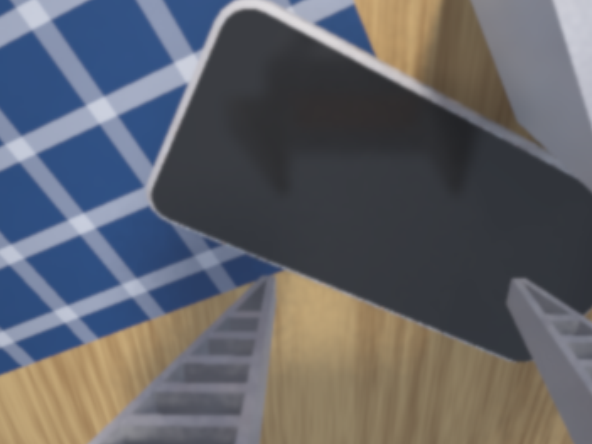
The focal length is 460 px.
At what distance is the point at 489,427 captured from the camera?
21.4 cm

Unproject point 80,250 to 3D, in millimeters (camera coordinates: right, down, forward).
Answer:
(-74, 9, 166)

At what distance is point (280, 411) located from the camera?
21.2 cm

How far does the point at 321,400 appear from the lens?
207mm

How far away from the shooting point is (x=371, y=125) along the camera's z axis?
126 millimetres

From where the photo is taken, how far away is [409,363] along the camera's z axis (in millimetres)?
193

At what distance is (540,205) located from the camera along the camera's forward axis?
139 millimetres

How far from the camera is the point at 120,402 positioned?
8.34 inches

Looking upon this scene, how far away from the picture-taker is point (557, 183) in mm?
134

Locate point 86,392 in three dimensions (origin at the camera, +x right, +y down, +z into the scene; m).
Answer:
(-0.086, 0.069, 0.209)
